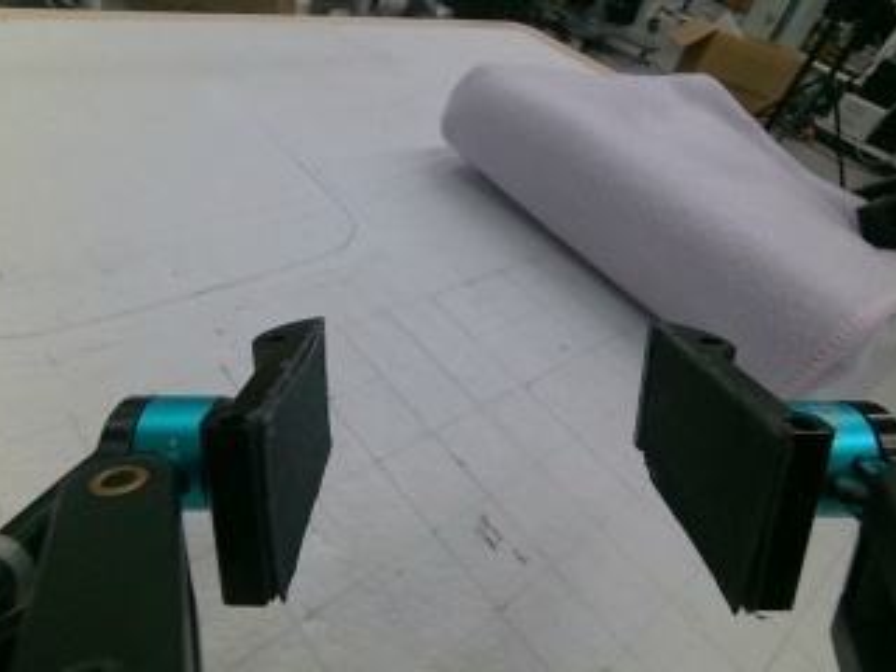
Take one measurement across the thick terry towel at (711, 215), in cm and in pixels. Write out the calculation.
Real span: about 17.5 cm
Opposite edges: (505, 67), (873, 333)
Span in the image = sqrt((873 - 505)^2 + (333 - 67)^2) = 454 px
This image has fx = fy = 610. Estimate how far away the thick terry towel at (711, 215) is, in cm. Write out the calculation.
Distance = focal length * real span / span in the image = 610 * 17.5 / 454 = 23.5 cm
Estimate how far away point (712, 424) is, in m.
0.082
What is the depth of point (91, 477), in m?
0.065
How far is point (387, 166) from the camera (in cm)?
28.3
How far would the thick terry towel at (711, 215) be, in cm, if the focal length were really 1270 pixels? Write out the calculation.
Distance = focal length * real span / span in the image = 1270 * 17.5 / 454 = 49.0 cm
